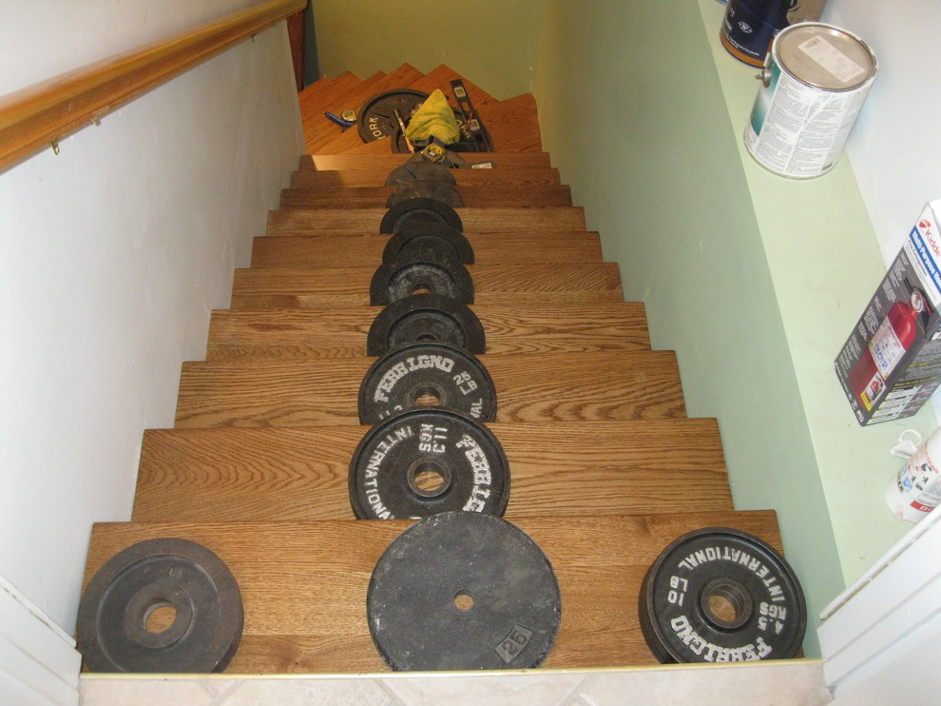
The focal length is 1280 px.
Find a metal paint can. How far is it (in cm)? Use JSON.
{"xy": [809, 98], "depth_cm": 193.9}
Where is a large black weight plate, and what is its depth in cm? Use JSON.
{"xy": [463, 598], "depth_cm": 184.8}
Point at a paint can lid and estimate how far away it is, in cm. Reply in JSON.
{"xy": [824, 56], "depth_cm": 196.9}
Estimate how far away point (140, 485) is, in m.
2.15
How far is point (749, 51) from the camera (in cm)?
218.5
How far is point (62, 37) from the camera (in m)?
1.89
